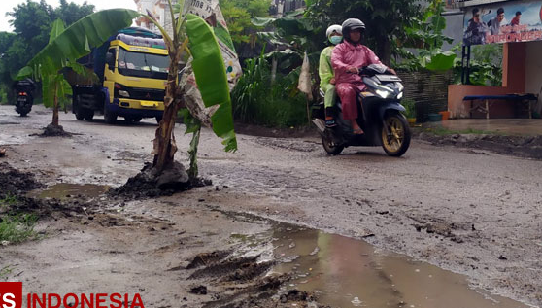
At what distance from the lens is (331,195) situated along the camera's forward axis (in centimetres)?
562

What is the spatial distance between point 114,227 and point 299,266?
6.21 ft

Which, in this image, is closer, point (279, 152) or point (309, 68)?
point (279, 152)

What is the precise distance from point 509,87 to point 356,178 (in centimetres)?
1288

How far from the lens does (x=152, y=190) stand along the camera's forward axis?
6.10m

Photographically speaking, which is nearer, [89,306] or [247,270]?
[89,306]

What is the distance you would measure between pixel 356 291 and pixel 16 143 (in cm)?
1009

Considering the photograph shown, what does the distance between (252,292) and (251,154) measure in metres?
6.45

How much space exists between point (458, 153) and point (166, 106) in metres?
5.25

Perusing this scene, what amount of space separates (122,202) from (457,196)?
3148 mm

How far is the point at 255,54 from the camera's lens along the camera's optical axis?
29.6 m

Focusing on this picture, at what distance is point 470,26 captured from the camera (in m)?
16.9

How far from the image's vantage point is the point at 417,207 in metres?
4.98

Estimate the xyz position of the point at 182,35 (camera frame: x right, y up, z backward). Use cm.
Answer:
(-93, 124, -621)

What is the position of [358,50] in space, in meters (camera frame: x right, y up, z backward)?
(1.32, 1.56, -8.85)

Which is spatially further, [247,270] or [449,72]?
[449,72]

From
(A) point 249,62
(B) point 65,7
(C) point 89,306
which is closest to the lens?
(C) point 89,306

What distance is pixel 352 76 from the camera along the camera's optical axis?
8731 millimetres

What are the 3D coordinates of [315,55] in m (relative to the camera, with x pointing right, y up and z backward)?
(1.10, 2.43, -14.62)

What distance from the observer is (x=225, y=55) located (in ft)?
21.3

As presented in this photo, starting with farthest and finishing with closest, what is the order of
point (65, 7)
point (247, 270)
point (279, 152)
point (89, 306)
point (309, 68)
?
point (65, 7) → point (309, 68) → point (279, 152) → point (247, 270) → point (89, 306)

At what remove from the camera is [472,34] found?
16889 millimetres

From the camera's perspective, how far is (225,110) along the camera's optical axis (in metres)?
5.62
